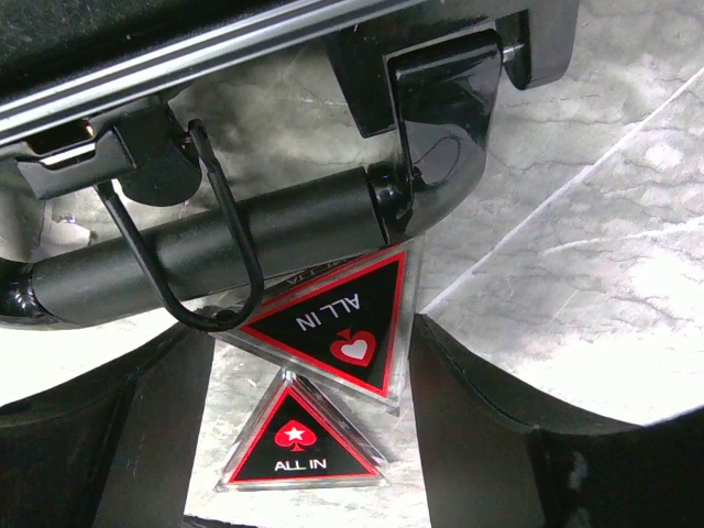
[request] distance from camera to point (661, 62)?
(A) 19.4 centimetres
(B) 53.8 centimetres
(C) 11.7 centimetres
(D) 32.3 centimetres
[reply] C
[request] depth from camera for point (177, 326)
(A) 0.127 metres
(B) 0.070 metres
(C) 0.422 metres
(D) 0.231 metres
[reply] A
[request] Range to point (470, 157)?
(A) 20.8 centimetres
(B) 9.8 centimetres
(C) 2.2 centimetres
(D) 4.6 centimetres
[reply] B
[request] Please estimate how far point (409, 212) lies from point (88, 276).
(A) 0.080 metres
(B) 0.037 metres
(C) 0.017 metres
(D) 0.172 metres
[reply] A
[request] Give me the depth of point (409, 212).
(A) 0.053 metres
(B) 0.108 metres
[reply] B
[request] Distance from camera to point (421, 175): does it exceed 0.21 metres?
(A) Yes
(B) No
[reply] B
